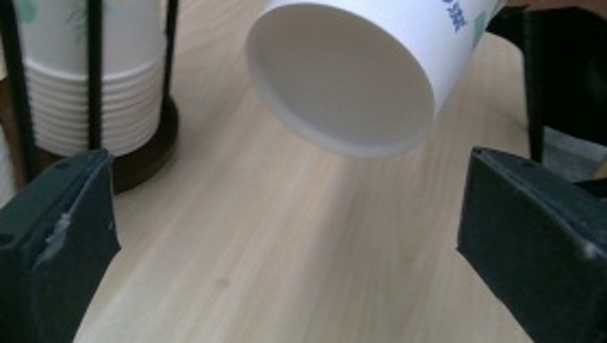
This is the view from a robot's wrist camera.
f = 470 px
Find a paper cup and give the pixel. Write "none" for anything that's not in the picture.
x=391, y=16
